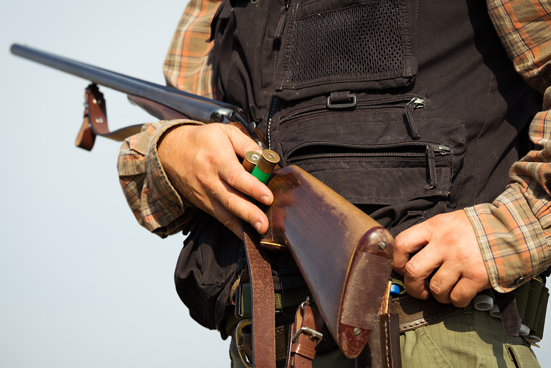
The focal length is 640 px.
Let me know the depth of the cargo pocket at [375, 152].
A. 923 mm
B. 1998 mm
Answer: A
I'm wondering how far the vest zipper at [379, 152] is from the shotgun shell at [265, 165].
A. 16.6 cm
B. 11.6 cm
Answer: A
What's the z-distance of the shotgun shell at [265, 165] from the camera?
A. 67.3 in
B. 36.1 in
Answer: B
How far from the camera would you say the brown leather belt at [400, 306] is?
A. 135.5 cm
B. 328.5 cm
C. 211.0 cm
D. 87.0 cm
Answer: D
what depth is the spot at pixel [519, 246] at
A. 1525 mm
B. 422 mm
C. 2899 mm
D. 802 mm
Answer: D
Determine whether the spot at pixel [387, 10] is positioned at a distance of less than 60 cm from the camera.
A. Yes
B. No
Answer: B
